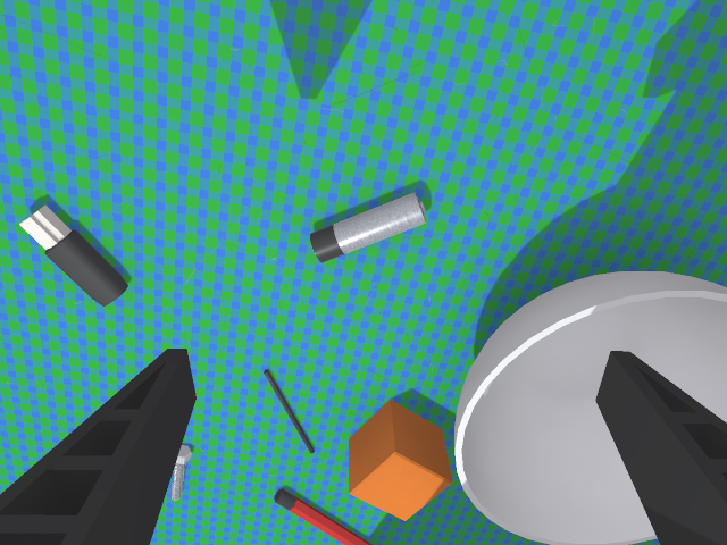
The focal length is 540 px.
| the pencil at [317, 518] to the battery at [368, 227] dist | 0.204 meters |
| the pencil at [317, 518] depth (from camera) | 0.336 meters |
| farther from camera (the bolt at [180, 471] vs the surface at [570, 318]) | The bolt at [180, 471] |
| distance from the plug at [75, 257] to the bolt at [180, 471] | 0.145 meters |
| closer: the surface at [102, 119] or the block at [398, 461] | The surface at [102, 119] |
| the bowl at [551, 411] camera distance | 0.297 meters |
